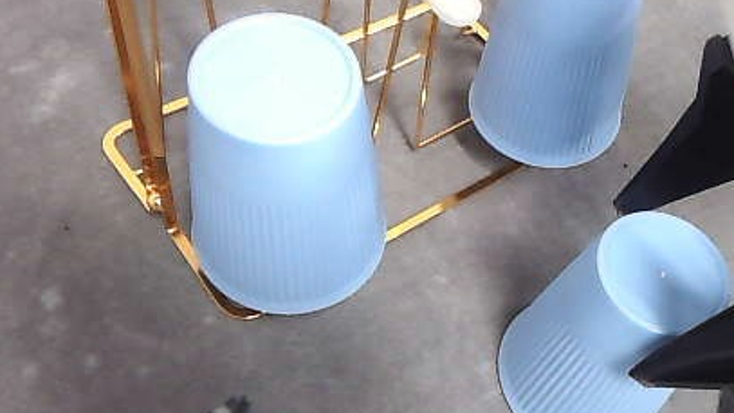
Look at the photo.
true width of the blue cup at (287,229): 6.6 centimetres
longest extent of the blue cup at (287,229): 12.0 centimetres
